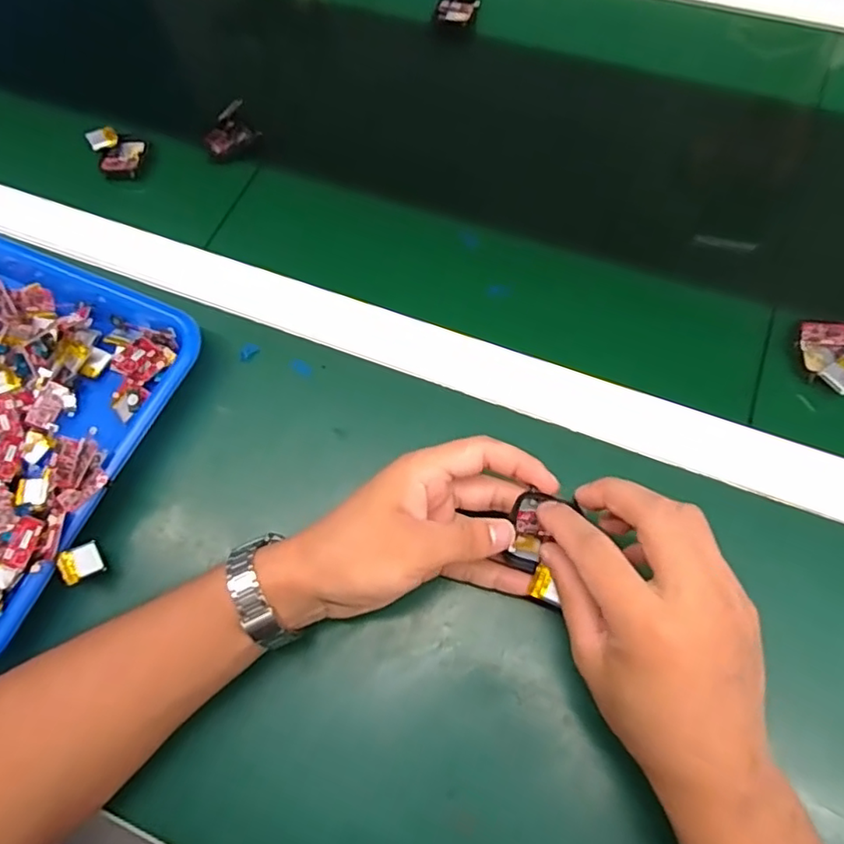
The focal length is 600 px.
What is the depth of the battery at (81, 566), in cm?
35.0
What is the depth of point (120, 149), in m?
0.49
